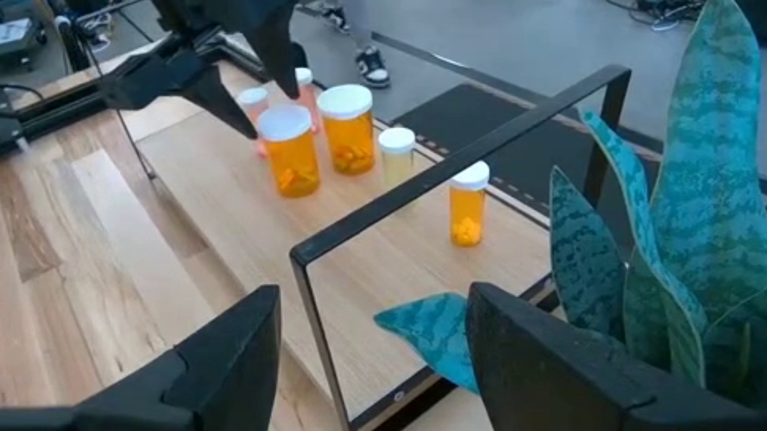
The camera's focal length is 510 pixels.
Q1. Looking from the bottom of the picture upward, is the pink bottle at (256, 98) seen earlier than the small orange bottle at (464, 207)?
A1. no

Q2. If you rotated this photo by 180 degrees, would the small orange bottle at (464, 207) be the higher of the two, compared with the orange medicine bottle at (284, 120)?
A2. yes

Q3. Suppose the small orange bottle at (464, 207) is rotated so it points at the pink bottle at (256, 98). Does it then point right or left in the camera's view?
A3. left

Q4. Which direction, left or right, do you sweep the pink bottle at (256, 98) to get it farther from the gripper, as the camera sees it?
A4. left

Q5. Which sits closer to the frame's left border: the small orange bottle at (464, 207) or the orange medicine bottle at (284, 120)?
A5. the orange medicine bottle

